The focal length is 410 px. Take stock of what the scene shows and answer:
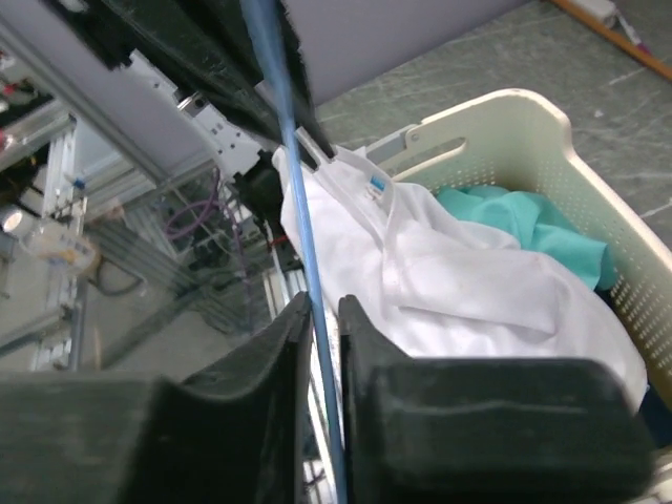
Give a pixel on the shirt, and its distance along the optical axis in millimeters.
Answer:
(462, 273), 350 millimeters

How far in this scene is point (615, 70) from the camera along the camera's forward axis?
2.120 ft

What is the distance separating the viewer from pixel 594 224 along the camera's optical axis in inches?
16.34

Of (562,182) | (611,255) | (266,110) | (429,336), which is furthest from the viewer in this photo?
(562,182)

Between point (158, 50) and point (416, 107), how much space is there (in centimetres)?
62.2

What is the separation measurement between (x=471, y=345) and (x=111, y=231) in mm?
867

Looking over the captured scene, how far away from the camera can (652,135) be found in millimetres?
571

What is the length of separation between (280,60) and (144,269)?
2.698ft

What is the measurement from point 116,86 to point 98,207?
32.5cm

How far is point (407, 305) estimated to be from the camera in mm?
357

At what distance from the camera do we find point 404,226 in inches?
15.77

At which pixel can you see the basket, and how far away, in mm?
(546, 137), 431 mm

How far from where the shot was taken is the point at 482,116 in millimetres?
455

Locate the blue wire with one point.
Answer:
(290, 140)

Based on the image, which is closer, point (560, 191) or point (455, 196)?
point (560, 191)

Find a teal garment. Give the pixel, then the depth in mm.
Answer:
[525, 226], 433 mm

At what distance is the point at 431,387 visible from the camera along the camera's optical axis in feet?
0.126

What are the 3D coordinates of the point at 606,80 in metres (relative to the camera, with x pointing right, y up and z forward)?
(0.413, 0.266, 0.643)

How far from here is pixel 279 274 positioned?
0.661 meters

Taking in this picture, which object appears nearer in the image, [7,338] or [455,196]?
[455,196]

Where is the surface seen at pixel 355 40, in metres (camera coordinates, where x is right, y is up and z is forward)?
(0.022, 0.401, 0.789)
